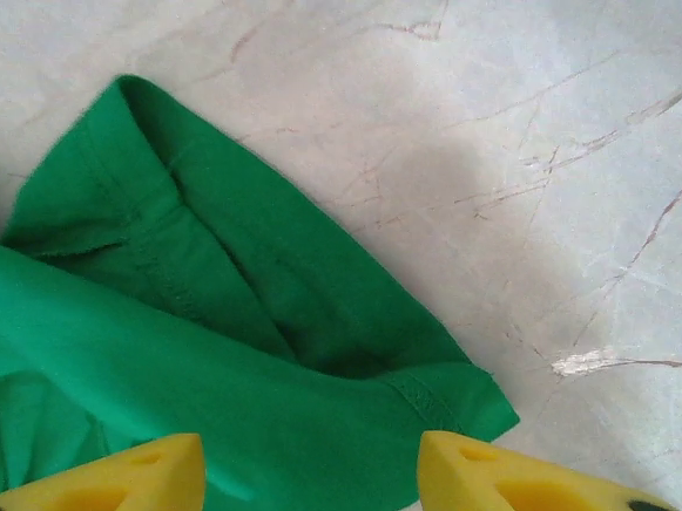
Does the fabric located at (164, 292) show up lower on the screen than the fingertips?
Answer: No.
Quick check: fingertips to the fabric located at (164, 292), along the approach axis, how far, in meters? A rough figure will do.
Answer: 0.06 m more.
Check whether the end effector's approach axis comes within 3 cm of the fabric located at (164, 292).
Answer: No
